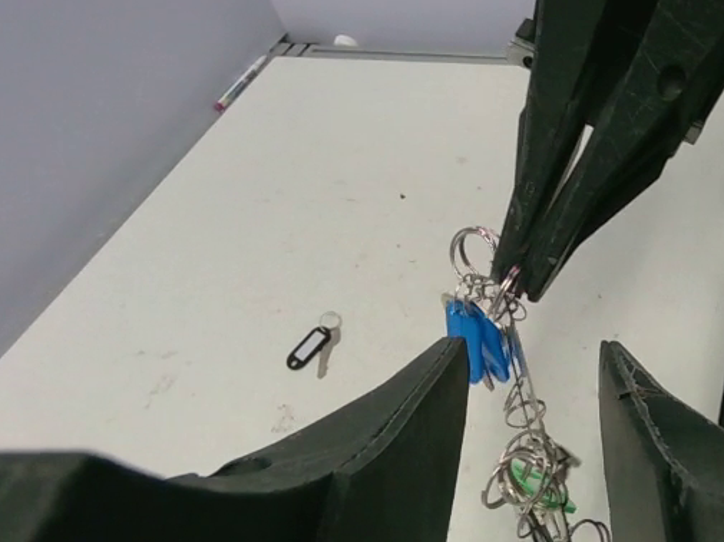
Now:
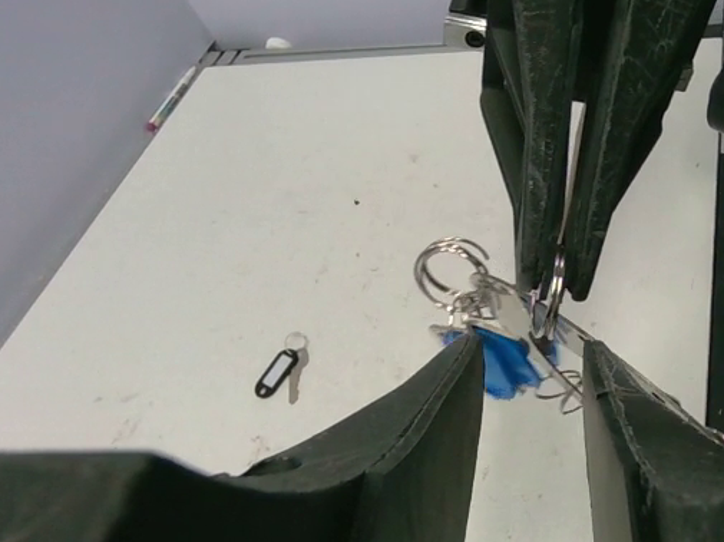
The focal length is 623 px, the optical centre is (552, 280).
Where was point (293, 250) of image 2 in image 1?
[337, 234]
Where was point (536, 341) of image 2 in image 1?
moved
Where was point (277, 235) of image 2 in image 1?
[324, 219]
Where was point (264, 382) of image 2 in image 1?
[296, 355]
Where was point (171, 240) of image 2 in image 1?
[225, 213]
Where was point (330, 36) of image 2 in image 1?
[395, 39]
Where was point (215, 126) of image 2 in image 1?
[278, 112]
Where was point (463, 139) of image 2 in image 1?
[511, 148]
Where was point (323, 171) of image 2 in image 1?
[374, 164]
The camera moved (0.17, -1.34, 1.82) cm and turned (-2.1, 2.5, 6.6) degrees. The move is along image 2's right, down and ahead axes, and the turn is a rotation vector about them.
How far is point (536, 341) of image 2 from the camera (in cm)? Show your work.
Match in image 1: it moved, so can't triangulate
Depth: about 15.7 cm
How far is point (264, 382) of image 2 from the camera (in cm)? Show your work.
Match in image 1: (296, 355)
Lens distortion: small
With the camera's turn undone = (296, 355) rotated by (2.1, -2.5, -6.6) degrees = (274, 364)
Shift in y = 364 - 382 = -18 px
Pixels from centre = 364 - 280 = 84 px
Depth = (focal length * move down - pixels from centre * move ahead) / shift = (623 * (-1.34) - 84 * 1.82) / (-18) = (-834.82 - 152.88) / (-18) = -987.7 / (-18) = 54.9 cm
